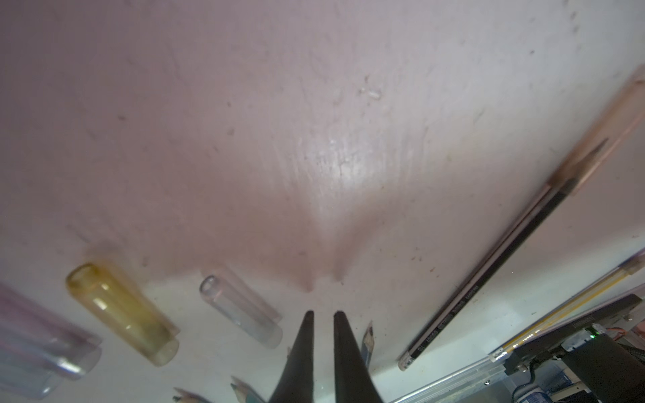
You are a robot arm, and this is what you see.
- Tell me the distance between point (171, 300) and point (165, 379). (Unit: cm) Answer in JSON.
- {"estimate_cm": 5.6}
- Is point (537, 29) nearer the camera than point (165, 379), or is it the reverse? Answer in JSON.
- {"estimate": "point (537, 29)"}
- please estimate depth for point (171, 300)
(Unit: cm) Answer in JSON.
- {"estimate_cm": 8.3}
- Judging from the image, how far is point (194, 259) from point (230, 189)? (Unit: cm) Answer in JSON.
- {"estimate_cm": 2.9}
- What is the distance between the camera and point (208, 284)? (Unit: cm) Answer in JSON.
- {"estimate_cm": 8.4}
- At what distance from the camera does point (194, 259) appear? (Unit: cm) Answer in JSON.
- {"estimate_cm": 7.6}
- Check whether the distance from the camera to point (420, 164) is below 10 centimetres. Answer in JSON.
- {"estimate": true}
